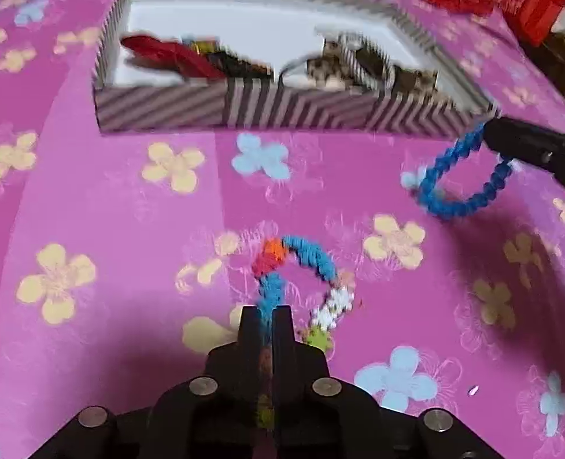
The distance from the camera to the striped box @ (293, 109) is 21cm.
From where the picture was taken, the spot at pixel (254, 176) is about 20cm away.
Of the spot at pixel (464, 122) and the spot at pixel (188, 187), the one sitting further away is the spot at pixel (464, 122).
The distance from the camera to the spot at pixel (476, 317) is 18cm.
